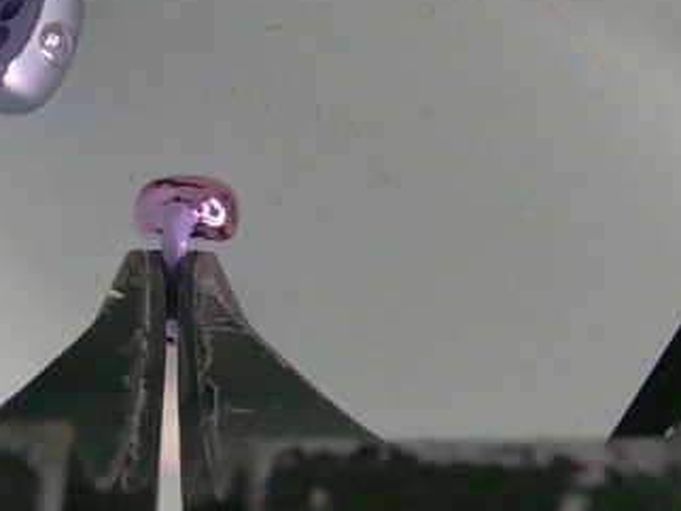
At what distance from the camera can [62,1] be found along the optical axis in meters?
0.33

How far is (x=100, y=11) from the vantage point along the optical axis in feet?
1.21

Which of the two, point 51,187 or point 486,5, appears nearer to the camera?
point 51,187

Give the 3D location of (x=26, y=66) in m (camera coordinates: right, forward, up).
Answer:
(-0.118, 0.325, 0.070)

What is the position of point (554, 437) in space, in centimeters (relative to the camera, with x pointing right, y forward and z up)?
(9.3, 44.2, -8.0)

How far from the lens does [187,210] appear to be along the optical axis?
0.15m

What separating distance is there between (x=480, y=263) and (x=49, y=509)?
40.5cm

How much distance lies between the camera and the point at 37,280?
0.35 meters

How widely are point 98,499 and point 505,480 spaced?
0.02m

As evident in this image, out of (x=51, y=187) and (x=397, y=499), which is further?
(x=51, y=187)

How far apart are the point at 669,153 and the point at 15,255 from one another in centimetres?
33.1

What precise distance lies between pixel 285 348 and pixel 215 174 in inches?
3.09

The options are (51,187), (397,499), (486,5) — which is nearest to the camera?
(397,499)

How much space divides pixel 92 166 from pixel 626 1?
299 millimetres

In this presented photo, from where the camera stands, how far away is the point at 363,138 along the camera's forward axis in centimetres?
41.8

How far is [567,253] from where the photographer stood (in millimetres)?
458

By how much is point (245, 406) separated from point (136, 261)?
0.06 metres

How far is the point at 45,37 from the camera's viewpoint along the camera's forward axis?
1.082 feet

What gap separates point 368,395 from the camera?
1.324ft

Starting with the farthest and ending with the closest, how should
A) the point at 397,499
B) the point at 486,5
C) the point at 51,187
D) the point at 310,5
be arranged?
1. the point at 486,5
2. the point at 310,5
3. the point at 51,187
4. the point at 397,499

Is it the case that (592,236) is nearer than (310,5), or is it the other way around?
(310,5)

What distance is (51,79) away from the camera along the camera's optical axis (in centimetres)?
33.7

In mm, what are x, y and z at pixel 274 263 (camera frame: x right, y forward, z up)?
(-30, 391, -3)
